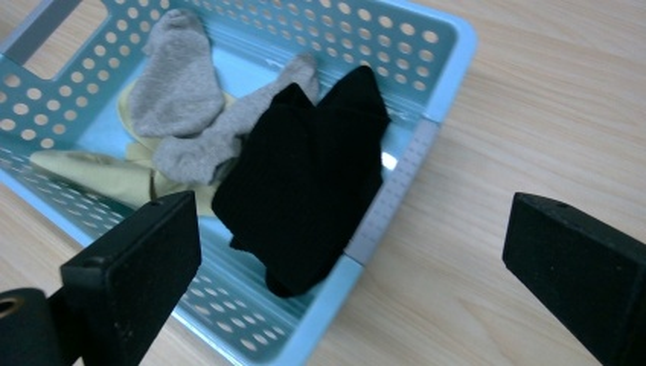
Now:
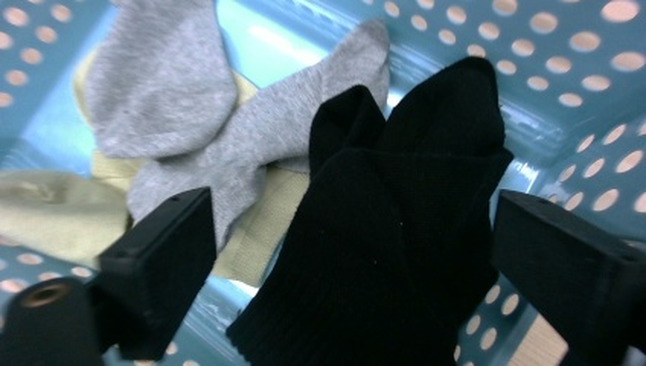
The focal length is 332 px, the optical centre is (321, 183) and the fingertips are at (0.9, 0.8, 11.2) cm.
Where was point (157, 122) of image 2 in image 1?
[172, 117]
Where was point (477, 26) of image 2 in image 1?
[359, 48]
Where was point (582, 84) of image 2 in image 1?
[419, 74]
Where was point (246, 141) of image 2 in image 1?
[228, 123]
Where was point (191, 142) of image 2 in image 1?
[193, 125]
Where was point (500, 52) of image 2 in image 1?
[375, 62]
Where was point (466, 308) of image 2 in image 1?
[366, 204]
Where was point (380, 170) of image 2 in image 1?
[299, 118]
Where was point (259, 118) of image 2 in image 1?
[237, 112]
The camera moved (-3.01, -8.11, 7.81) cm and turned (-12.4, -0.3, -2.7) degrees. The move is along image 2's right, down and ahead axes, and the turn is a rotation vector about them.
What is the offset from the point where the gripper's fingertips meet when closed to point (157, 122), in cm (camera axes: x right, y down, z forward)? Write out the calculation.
In image 1: (172, 117)
Lens distortion: small
Corrected for the turn = (172, 117) rotated by (12.4, 0.3, 2.7) degrees = (169, 30)
Disparity in y = 30 − 122 = -92 px
Pixels from centre = 30 − 183 = -153 px
Depth = (focal length × move down − pixels from centre × move ahead) / disparity = (332 × (-8.11) − (-153) × 7.81) / (-92) = (-2692.52 − (-1194.93)) / (-92) = -1497.59 / (-92) = 16.3 cm
Right of the camera = (x − centre x) × depth / focal length = (157 − 321) × 16.3 / 332 = -8.1 cm
Down from the camera = (y − centre y) × depth / focal length = (122 − 183) × 16.3 / 332 = -3.0 cm
Offset = (right, down, depth) − fingertips = (-8.1, -3.0, 16.3) − (0.9, 0.8, 11.2) = (-9.0, -3.8, 5.1) cm
Between the fingers? no
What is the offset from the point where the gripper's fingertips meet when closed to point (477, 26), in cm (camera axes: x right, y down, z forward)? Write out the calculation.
In image 1: (359, 48)
Lens distortion: small
Corrected for the turn = (359, 48) rotated by (12.4, 0.3, 2.7) degrees = (375, -43)
Disparity in x = 375 − 477 = -102 px
Pixels from centre = 375 − 321 = 54 px
Depth = (focal length × move right − pixels from centre × move ahead) / disparity = (332 × (-3.01) − 54 × 7.81) / (-102) = (-999.32 − 421.74) / (-102) = -1421.06 / (-102) = 13.9 cm
Right of the camera = (x − centre x) × depth / focal length = (477 − 321) × 13.9 / 332 = 6.5 cm
Down from the camera = (y − centre y) × depth / focal length = (26 − 183) × 13.9 / 332 = -6.6 cm
Offset = (right, down, depth) − fingertips = (6.5, -6.6, 13.9) − (0.9, 0.8, 11.2) = (5.6, -7.4, 2.7) cm
Between the fingers? no
